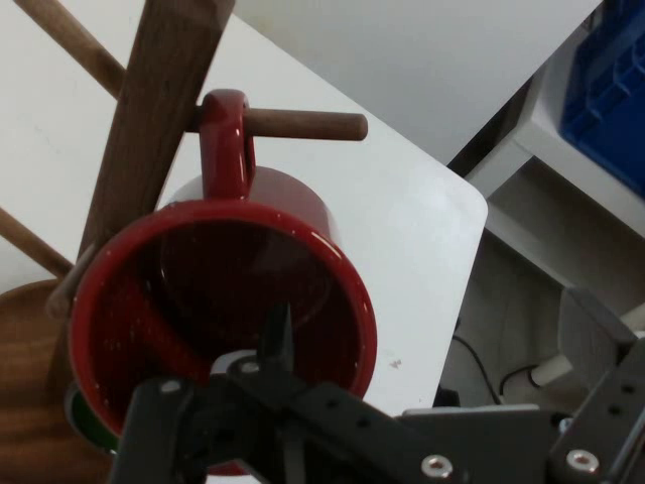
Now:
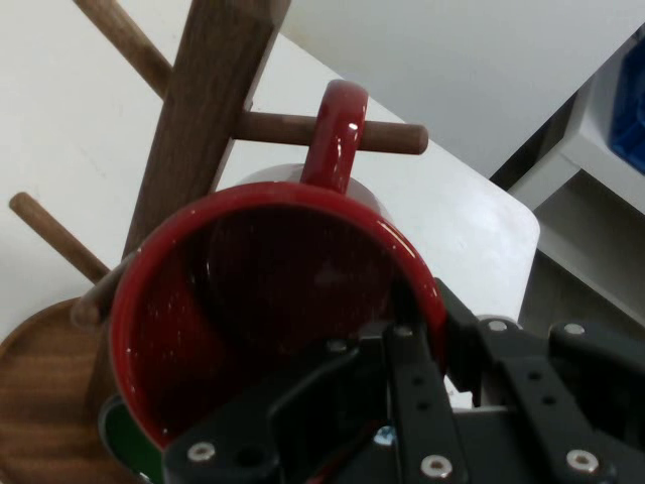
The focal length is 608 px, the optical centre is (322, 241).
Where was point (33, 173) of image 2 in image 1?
out of view
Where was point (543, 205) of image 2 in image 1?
[499, 190]
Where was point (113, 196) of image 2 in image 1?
[71, 175]
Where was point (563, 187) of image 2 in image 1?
[518, 172]
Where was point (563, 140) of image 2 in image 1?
[517, 127]
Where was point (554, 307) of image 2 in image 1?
[510, 289]
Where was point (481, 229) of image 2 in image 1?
[432, 210]
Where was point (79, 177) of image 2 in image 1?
[37, 157]
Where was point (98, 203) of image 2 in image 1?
[56, 181]
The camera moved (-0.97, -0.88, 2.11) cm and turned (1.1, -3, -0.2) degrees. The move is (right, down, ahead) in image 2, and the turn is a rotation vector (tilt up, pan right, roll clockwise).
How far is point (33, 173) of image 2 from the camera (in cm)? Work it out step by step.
Match in image 1: out of view, so can't triangulate
Estimated depth ≈ 44.8 cm
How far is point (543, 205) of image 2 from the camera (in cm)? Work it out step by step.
Match in image 1: (499, 190)
Lens distortion: small
With the camera's turn undone = (499, 190) rotated by (-1.1, 3, 0.2) degrees = (534, 202)
Parallax in x = 534 − 543 = -9 px, too small to triangulate
Estimated depth ≈ 129.6 cm
